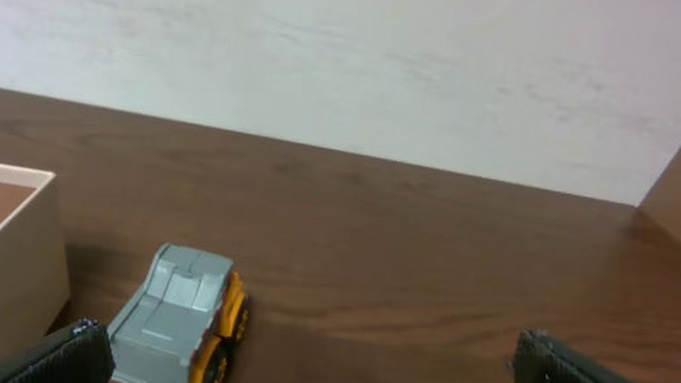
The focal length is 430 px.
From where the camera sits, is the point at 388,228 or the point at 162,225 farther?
the point at 388,228

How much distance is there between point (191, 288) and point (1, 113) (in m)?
0.449

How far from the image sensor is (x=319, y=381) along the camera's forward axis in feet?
0.935

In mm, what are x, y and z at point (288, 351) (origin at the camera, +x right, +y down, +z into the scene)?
(-37, 113, 299)

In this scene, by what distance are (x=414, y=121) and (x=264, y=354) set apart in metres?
0.415

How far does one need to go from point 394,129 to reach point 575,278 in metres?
0.290

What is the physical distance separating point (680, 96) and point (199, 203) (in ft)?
2.127

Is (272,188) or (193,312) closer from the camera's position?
(193,312)

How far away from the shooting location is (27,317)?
235mm

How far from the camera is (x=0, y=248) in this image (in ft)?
0.649

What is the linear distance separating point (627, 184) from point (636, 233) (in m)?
0.101

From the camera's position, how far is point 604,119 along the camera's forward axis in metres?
0.631

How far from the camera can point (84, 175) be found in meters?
0.426

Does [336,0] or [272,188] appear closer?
[272,188]

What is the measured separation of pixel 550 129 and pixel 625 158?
13.2 cm

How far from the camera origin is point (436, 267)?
1.420 ft

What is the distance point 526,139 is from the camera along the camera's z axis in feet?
2.094

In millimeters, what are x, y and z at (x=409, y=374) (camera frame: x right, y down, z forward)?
(49, 131, 309)

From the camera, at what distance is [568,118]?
626 mm

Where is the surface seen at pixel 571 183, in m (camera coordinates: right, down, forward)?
(0.348, -0.012, 0.677)

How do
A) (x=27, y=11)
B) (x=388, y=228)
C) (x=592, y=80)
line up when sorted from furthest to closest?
(x=592, y=80), (x=27, y=11), (x=388, y=228)

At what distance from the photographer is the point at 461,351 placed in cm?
34.1

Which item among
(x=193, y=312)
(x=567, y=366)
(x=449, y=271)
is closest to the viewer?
(x=567, y=366)
